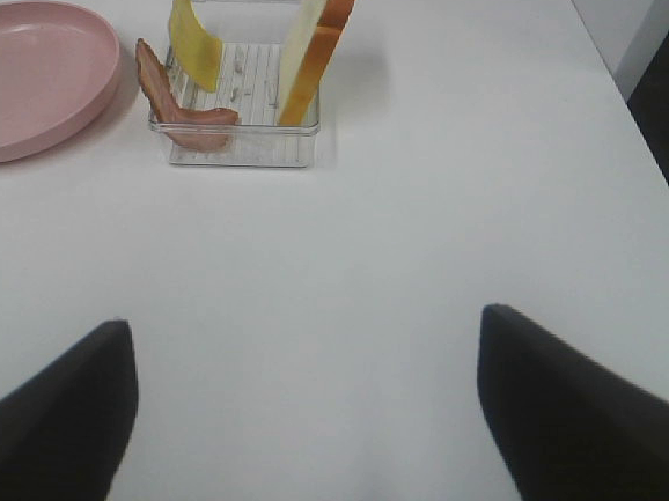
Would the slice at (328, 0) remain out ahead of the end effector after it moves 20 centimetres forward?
Yes

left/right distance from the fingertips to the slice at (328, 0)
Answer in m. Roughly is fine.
0.03 metres to the right to line up with the slice at (328, 0).

